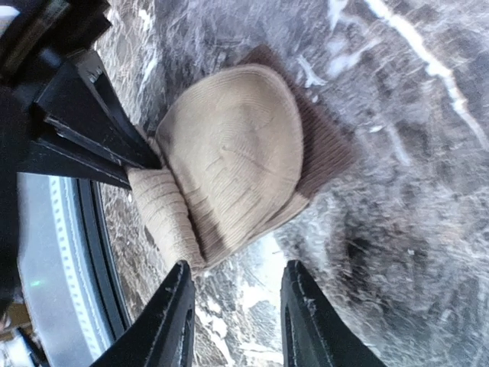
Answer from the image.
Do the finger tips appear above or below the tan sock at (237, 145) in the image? In the image, the finger tips are below the tan sock at (237, 145).
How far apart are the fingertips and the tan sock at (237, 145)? Something like 2.2 in.
